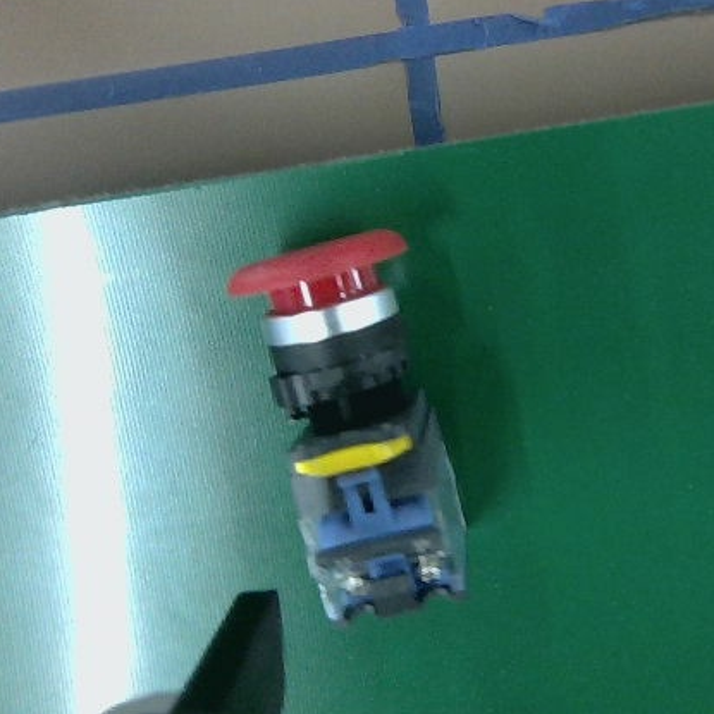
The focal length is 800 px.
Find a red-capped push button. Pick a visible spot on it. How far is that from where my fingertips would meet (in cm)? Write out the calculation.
Where the fingertips would meet: at (518, 605), depth ≈ 16.0 cm
Red-capped push button: at (343, 436), depth ≈ 17.1 cm
Forward = object depth − fingertip depth = 17.1 − 16.0 = 1.1 cm
Right of the fingertips ≈ -3.7 cm
Down from the fingertips ≈ -3.2 cm
Total distance = √(forward² + right² + down²) = √(1.1² + (-3.7)² + (-3.2)²) = 5.0 cm
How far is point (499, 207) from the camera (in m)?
0.192
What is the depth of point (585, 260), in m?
0.194
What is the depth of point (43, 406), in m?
0.197
